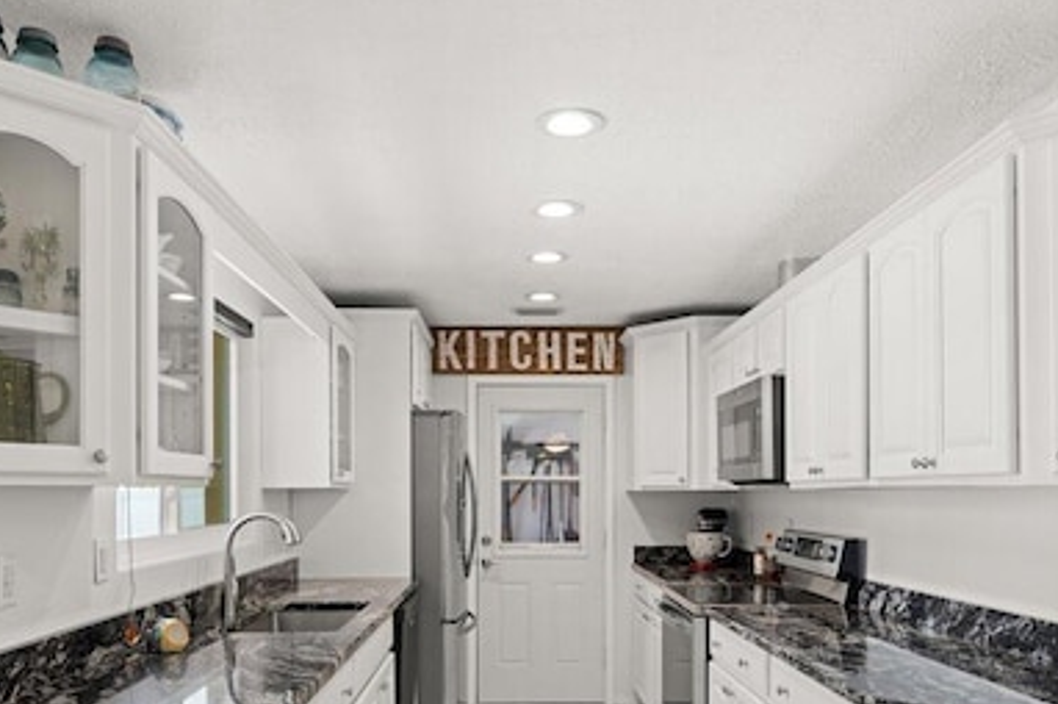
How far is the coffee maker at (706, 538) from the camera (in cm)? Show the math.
Endpoints: (707, 507), (707, 569)
Actual size ≈ 36.3 cm
Size in the image = 569 - 507 = 62 px
Focal length ≈ 890 px
Distance from the camera = focal length × actual size / size in the image = 890 × 36.3 / 62 = 521.1 cm
